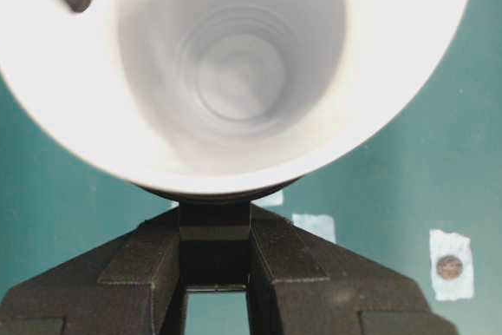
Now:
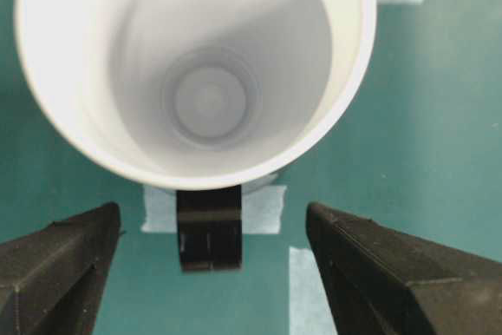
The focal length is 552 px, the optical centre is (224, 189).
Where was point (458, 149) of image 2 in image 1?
[441, 113]
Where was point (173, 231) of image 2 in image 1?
hidden
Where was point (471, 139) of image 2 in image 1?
[453, 102]
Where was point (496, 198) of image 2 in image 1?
[476, 152]
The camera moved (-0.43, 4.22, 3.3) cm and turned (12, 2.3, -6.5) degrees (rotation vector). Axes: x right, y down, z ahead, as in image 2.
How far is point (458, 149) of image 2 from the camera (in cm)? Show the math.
In image 1: (441, 113)
Lens distortion: small
Without the rotation = (441, 113) rotated by (-12, -2.3, 6.5) degrees = (416, 253)
Disparity in y = 253 - 149 = 104 px
Pixels from centre = 253 - 189 = 64 px
Depth = (focal length * move down - pixels from centre * move ahead) / disparity = (552 * 4.22 - 64 * 3.3) / 104 = (2329.44 - 211.2) / 104 = 2118.24 / 104 = 20.4 cm
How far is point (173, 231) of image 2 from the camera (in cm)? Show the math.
In image 1: hidden, so can't triangulate
Depth by eye ~ 20.7 cm
